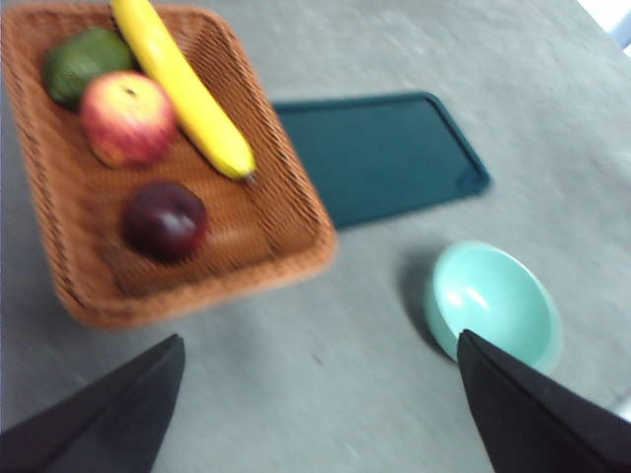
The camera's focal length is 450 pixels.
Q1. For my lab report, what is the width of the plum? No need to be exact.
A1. That'd be about 2 inches.

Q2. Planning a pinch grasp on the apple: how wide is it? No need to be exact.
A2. I'd put it at 3 inches.

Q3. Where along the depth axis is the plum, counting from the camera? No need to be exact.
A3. Around 12 inches.

